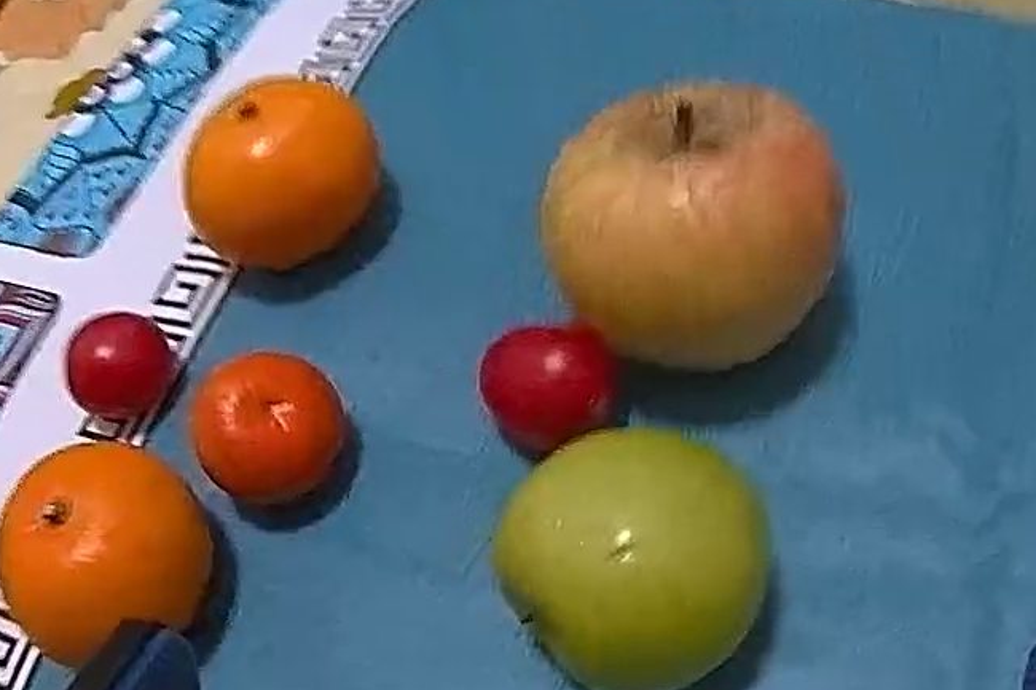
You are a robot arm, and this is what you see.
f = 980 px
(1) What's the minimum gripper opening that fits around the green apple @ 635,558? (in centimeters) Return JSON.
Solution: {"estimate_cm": 5.2}
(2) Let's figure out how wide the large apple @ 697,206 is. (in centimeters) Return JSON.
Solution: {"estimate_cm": 6.9}
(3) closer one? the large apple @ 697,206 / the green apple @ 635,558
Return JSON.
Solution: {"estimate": "green apple"}
